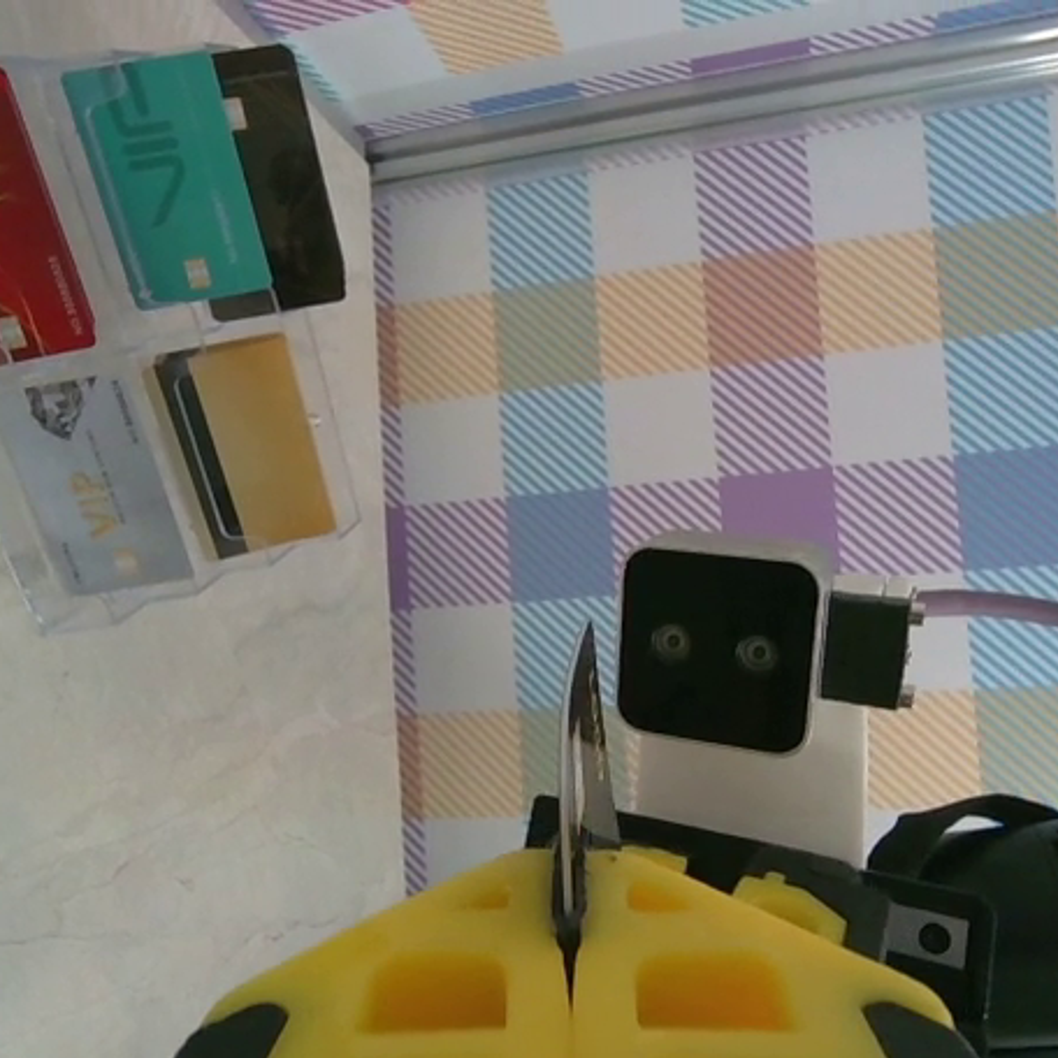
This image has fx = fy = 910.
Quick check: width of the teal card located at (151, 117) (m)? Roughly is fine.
0.05 metres

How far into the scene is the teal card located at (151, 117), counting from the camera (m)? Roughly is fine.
0.33 metres

